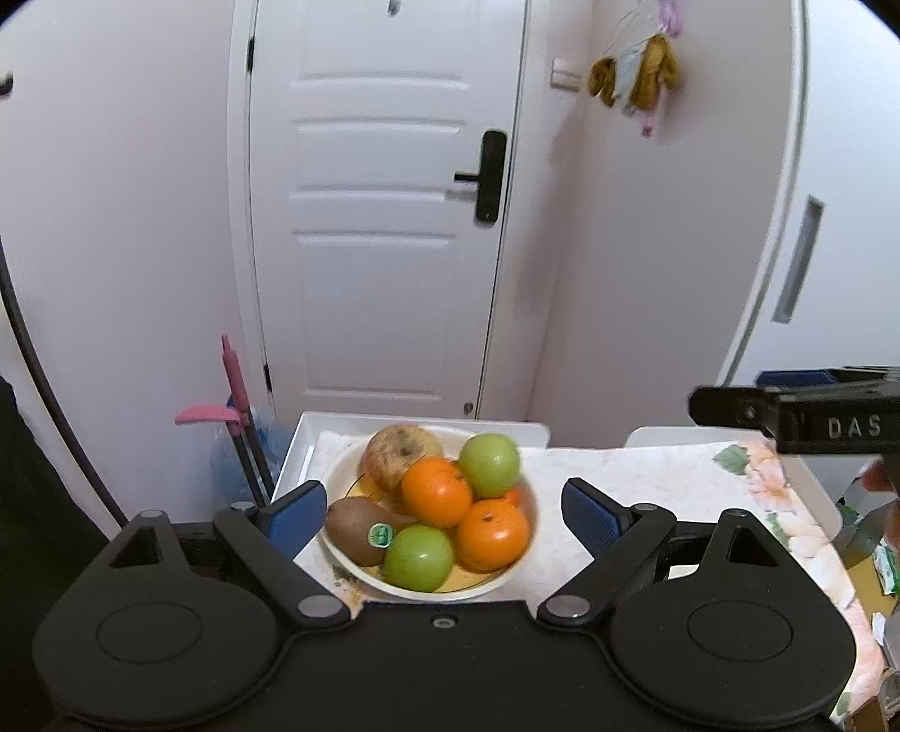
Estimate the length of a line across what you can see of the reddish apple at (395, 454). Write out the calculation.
True size ≈ 6.9 cm
Edges: (369, 476), (426, 430)
Apparent size = √((426 − 369)² + (476 − 430)²) = 73 px
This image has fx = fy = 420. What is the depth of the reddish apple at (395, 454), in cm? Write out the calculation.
Distance = focal length × true size / apparent size = 420 × 6.9 / 73 = 39.7 cm
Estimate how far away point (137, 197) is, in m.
0.62
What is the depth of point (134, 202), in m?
0.62
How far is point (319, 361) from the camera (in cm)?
141.1
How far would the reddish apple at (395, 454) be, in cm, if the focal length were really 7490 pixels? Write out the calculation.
Distance = focal length × true size / apparent size = 7490 × 6.9 / 73 = 708.0 cm
